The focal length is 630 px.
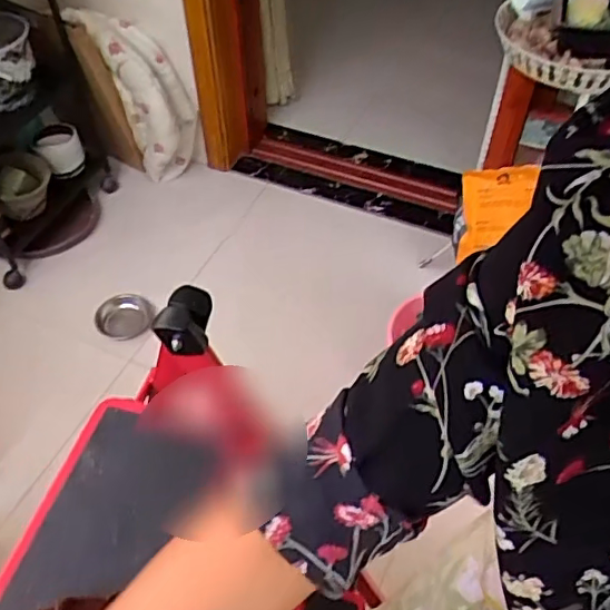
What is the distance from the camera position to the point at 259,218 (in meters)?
1.797

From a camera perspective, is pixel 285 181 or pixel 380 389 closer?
pixel 380 389

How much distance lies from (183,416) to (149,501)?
0.295 ft

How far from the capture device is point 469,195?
4.585 ft

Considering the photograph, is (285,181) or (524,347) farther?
(285,181)

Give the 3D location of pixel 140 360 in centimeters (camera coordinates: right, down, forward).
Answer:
(-40.7, 13.7, 156.9)

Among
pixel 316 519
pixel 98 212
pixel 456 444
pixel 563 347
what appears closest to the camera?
pixel 563 347

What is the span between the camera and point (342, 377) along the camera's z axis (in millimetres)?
1639

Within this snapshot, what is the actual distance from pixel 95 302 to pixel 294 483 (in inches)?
72.46

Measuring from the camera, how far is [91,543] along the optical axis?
22.36 inches

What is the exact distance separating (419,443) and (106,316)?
4.776 feet

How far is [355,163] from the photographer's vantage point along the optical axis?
205.5 centimetres

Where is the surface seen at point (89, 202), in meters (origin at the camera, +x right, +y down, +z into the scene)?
(-0.635, -0.303, 1.865)

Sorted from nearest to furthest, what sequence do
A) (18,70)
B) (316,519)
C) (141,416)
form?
(316,519) → (141,416) → (18,70)

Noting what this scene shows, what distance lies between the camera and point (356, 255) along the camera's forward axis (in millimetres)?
1799

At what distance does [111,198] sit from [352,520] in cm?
177.7

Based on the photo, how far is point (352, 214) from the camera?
190.5 cm

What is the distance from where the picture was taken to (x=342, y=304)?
1722mm

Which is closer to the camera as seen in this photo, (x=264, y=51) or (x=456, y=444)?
(x=456, y=444)

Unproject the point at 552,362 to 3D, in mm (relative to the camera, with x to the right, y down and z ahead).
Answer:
(94, 22, 239)

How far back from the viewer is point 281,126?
2.205 m

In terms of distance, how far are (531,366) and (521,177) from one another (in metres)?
1.262

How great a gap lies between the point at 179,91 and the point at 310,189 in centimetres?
47.9
